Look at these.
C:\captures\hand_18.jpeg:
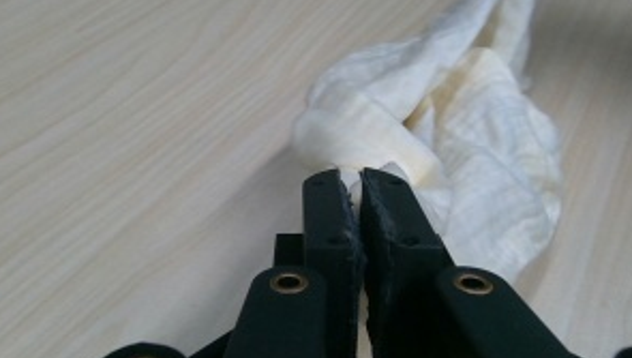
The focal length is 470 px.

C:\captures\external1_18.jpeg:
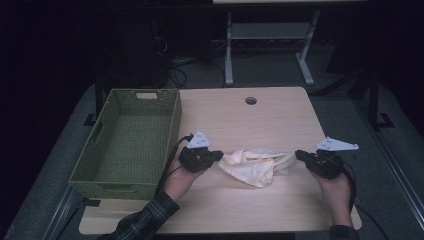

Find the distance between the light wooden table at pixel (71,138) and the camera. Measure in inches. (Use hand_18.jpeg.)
Around 9.5 inches
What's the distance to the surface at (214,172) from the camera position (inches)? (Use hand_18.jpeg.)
Around 9.2 inches
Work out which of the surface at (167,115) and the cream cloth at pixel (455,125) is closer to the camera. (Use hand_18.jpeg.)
The cream cloth at pixel (455,125)
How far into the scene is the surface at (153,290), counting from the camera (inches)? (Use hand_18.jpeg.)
Around 7.6 inches
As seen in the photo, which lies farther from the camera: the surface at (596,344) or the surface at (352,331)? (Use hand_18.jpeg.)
The surface at (596,344)
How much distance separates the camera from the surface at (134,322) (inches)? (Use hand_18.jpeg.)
Around 7.3 inches
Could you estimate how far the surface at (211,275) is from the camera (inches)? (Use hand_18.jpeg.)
Around 7.9 inches
